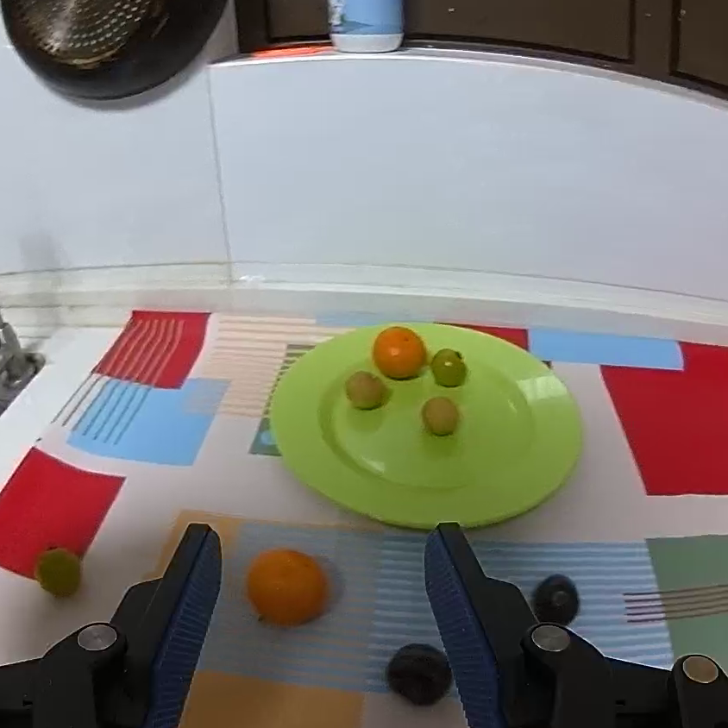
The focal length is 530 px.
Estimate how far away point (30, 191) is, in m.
0.453
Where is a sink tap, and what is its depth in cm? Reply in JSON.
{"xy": [5, 358], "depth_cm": 45.0}
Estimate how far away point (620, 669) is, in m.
0.068
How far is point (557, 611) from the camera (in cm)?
23.2
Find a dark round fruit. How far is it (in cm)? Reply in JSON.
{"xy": [417, 674], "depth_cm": 20.8}
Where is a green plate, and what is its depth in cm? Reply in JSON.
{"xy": [513, 448], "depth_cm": 34.1}
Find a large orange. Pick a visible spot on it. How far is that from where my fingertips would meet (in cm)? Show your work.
Where the fingertips would meet: at (327, 539), depth ≈ 12.9 cm
Large orange: at (288, 588), depth ≈ 24.0 cm
Forward = object depth - fingertip depth = 24.0 - 12.9 = 11.1 cm
Right of the fingertips ≈ -1.7 cm
Down from the fingertips ≈ 5.6 cm
Total distance = √(forward² + right² + down²) = √(11.1² + (-1.7)² + 5.6²) = 12.5 cm
